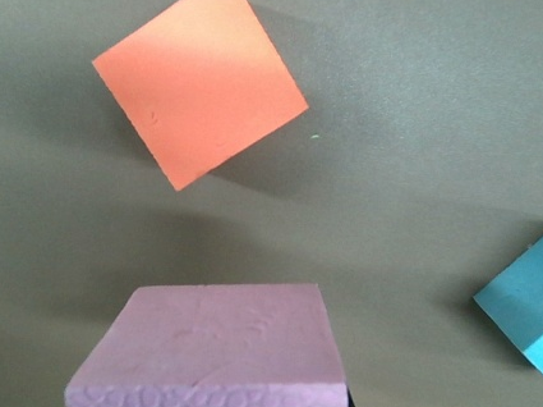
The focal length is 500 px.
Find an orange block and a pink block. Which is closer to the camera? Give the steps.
Orange block: pixel (199, 79), depth ≈ 18.4 cm
Pink block: pixel (208, 370), depth ≈ 11.5 cm
Compare the depths: 11.5 < 18.4
Answer: pink block
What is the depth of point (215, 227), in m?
0.256
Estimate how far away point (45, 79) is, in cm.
24.4
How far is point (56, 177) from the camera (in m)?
0.254
